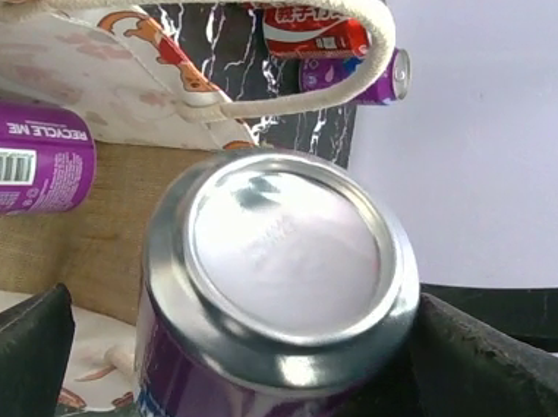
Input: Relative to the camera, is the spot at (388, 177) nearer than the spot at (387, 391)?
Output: no
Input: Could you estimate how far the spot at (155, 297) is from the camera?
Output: 11.5 centimeters or so.
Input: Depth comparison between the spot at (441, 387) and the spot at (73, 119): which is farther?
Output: That would be the spot at (73, 119).
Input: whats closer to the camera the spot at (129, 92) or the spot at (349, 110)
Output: That would be the spot at (129, 92).
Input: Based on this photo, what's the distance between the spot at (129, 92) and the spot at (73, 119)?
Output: Roughly 4.6 centimeters.
